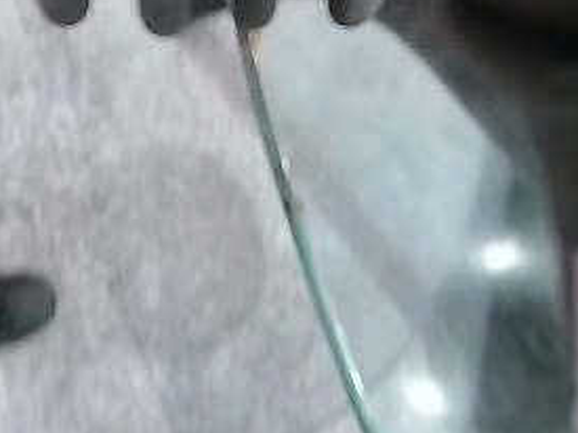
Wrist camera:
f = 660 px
depth to the spot at (114, 158): 65.9 cm.
depth to the spot at (72, 66): 64.7 cm.
depth to the spot at (66, 76): 64.4 cm.
depth to the spot at (74, 183): 64.0 cm.
depth to the spot at (83, 261): 63.7 cm.
depth to the spot at (356, 192): 77.4 cm.
line length the spot at (114, 158) to the spot at (72, 66): 10.6 cm.
